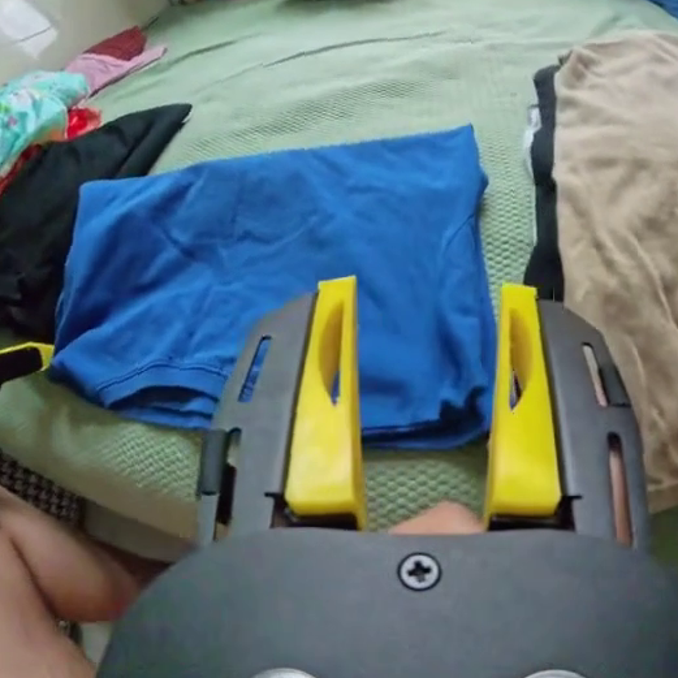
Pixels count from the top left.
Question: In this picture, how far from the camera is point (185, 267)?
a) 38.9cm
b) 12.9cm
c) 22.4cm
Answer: a) 38.9cm

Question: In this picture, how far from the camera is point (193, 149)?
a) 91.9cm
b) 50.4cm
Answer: b) 50.4cm

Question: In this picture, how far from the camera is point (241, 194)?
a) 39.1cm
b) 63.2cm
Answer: a) 39.1cm

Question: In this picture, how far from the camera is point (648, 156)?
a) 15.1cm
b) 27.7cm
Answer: a) 15.1cm

